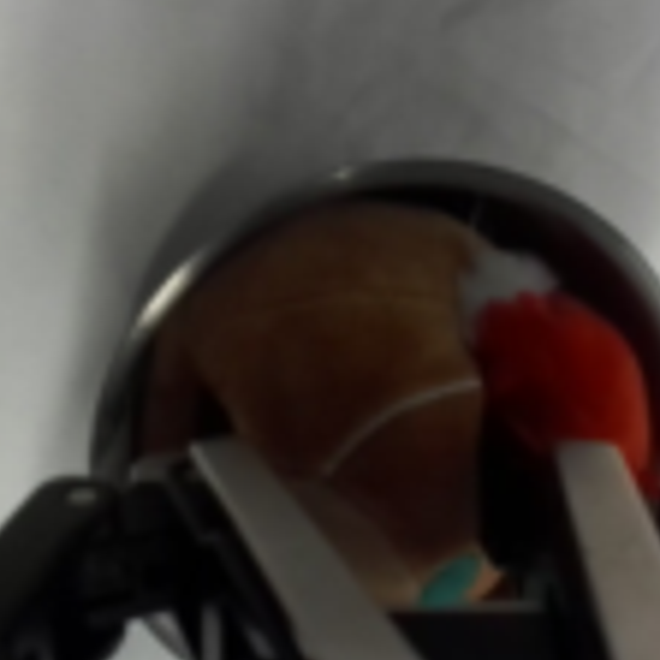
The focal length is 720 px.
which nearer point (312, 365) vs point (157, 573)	Point (157, 573).
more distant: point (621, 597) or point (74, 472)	Point (74, 472).
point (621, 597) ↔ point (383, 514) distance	1.6 inches.
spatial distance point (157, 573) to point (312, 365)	1.7 inches.
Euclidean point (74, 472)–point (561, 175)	5.9 inches.
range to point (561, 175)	7.8 inches.
